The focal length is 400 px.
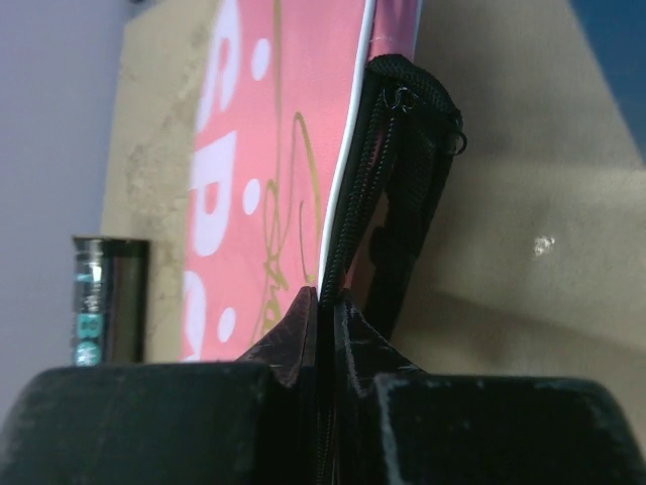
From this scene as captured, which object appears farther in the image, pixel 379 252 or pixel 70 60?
pixel 70 60

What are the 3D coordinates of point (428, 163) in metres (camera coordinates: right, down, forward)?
(0.030, -0.026, 0.120)

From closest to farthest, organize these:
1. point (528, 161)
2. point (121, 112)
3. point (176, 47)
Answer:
point (528, 161), point (176, 47), point (121, 112)

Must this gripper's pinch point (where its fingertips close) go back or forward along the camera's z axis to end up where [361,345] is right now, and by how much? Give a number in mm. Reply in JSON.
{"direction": "back", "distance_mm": 60}

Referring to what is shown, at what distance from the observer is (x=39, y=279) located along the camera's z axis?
1.737 ft

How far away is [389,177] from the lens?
0.408 ft

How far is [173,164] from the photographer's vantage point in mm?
375

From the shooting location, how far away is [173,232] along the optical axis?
14.54 inches

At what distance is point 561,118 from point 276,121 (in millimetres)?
133

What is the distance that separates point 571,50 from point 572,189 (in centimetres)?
5.4

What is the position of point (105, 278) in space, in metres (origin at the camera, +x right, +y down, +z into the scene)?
(-0.222, 0.029, 0.387)

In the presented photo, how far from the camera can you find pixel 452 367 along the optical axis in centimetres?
17.9

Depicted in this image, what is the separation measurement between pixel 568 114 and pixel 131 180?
1.414 feet

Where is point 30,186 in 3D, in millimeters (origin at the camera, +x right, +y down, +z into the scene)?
(-389, -81, 508)

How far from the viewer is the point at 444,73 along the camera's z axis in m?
0.188

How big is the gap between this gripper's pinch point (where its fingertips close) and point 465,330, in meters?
0.069

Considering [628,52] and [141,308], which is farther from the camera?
[141,308]

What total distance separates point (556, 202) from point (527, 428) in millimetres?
146

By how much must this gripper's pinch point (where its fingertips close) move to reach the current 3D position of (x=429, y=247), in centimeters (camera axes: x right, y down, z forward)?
(4.8, -1.9, 4.0)

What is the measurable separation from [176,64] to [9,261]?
35.0cm

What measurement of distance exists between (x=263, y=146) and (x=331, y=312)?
133 mm

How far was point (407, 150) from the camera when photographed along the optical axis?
0.397 ft

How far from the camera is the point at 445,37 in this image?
18.8 cm

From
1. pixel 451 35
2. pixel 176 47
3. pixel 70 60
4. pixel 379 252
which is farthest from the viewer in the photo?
pixel 70 60

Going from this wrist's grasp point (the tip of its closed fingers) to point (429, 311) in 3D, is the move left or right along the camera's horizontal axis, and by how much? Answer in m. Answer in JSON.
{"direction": "right", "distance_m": 0.048}

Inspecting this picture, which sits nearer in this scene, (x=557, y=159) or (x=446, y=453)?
(x=446, y=453)

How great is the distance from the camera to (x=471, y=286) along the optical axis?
175mm
